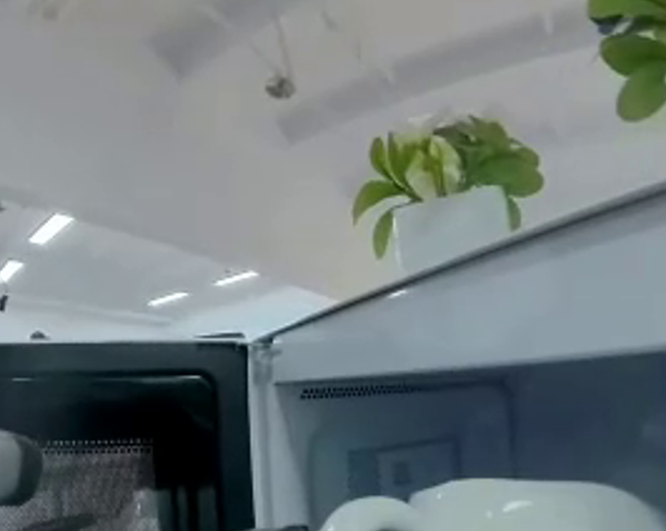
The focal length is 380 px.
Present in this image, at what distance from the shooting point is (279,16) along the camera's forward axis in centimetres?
267.9

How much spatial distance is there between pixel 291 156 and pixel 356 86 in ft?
3.777

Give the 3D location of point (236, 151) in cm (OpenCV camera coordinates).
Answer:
(-92.7, -112.7, 366.2)

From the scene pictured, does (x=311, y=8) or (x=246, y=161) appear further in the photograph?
(x=246, y=161)

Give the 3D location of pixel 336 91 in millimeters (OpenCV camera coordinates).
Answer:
(34, -1644, 3525)

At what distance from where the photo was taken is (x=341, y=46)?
304.0 centimetres

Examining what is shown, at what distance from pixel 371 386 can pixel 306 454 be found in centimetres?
7.0

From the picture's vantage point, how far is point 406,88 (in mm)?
3512

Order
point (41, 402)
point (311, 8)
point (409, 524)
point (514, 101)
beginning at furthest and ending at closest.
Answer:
1. point (514, 101)
2. point (311, 8)
3. point (41, 402)
4. point (409, 524)

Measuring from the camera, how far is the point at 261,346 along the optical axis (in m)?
0.237

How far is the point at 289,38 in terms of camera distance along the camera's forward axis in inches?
114.71

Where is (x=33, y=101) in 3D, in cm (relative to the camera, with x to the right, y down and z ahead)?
(-197.4, -119.5, 214.0)

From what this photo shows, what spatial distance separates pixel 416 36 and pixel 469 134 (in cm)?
337.2

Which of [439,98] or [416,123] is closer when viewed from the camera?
[416,123]

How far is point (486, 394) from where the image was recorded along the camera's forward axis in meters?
0.338

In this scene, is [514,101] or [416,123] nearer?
[416,123]

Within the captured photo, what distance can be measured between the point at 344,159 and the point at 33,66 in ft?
10.178

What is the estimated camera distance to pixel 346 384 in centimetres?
25.4

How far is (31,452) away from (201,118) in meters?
3.677

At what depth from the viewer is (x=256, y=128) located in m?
3.868

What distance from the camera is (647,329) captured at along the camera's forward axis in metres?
0.064

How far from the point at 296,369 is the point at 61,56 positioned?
3242mm

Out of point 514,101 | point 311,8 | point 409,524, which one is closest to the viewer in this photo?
point 409,524
